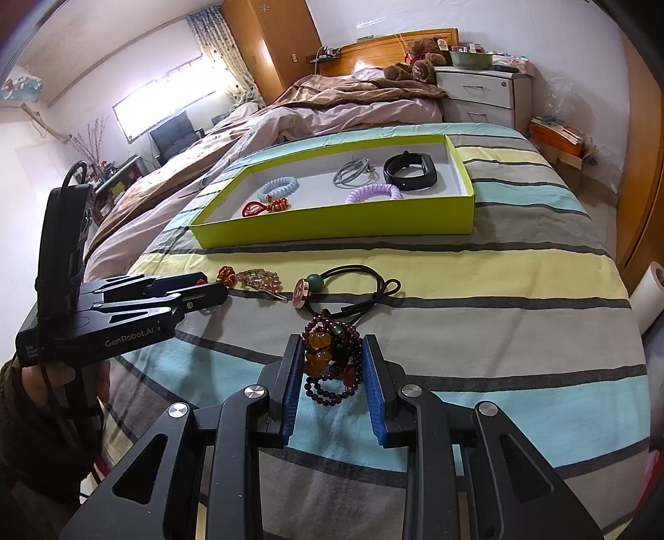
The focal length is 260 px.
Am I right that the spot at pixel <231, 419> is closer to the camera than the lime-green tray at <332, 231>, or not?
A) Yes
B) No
A)
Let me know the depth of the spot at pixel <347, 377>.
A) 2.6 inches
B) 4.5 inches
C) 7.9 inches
B)
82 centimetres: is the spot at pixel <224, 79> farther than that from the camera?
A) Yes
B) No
A)
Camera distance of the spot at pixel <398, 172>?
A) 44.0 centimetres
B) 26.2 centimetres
B)
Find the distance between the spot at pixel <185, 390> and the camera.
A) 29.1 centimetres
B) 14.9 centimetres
B)
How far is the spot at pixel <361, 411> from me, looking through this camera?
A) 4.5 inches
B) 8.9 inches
A)
